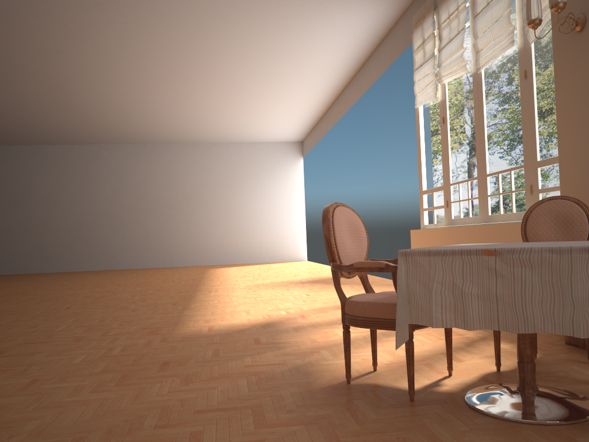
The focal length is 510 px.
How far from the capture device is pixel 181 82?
10.3m

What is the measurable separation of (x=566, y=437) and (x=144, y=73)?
31.2ft

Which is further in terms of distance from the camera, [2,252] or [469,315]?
[2,252]

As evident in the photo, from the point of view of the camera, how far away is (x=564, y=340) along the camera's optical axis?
337cm

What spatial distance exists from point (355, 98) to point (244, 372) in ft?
27.4

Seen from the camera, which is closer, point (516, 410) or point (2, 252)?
point (516, 410)

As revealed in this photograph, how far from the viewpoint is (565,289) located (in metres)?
1.74

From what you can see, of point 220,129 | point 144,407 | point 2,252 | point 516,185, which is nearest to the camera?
point 144,407

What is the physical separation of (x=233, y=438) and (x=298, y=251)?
15083 mm

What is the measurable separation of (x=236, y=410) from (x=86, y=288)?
7802mm

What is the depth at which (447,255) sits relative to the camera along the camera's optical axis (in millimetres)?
1994

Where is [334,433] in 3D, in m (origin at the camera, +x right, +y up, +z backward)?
(0.15, -0.78, -1.93)

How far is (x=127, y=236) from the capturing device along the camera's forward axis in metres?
16.2

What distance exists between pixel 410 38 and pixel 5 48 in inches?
252

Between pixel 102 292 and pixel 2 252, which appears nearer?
pixel 102 292

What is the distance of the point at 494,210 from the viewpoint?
503 cm

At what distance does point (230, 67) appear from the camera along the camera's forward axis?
9.53 m

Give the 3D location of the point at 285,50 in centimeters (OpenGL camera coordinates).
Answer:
(-16, 305, -880)

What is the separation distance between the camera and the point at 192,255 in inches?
650

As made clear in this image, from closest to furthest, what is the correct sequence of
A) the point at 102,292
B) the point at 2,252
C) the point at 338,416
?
1. the point at 338,416
2. the point at 102,292
3. the point at 2,252

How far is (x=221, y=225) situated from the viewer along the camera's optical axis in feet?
54.7

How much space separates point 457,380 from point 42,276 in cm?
1368

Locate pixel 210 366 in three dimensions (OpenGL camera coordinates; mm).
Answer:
(-502, -832, -3039)
